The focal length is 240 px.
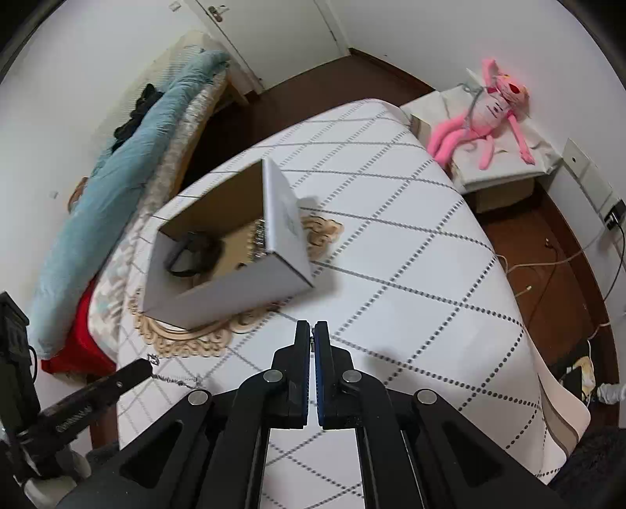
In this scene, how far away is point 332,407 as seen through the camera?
0.224 ft

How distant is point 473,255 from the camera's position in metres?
0.16

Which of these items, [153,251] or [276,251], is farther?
[153,251]

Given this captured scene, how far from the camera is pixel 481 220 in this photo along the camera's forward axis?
0.57 metres

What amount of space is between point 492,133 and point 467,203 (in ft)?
0.80

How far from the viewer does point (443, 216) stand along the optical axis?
0.19 m

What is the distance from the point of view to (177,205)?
1.363 ft

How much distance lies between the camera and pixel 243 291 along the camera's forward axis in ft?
0.65

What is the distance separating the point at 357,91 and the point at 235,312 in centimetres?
144.7

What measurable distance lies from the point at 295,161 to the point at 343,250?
0.17m

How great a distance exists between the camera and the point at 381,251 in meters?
0.20

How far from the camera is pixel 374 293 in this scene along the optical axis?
192 mm

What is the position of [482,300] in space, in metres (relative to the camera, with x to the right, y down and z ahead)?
(0.130, 0.026, 0.149)

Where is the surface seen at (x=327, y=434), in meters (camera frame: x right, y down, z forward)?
(0.013, 0.131, 0.156)

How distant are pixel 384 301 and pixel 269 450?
165 millimetres

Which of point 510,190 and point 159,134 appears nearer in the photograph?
point 510,190

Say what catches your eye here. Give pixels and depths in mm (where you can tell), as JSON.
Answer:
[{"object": "chain", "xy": [179, 381]}, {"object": "teal blanket", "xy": [129, 168], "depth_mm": 485}, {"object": "box", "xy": [231, 286], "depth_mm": 186}, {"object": "pink plush toy", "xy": [485, 113], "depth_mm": 418}]

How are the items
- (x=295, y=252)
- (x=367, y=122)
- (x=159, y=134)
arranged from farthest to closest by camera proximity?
(x=159, y=134)
(x=367, y=122)
(x=295, y=252)
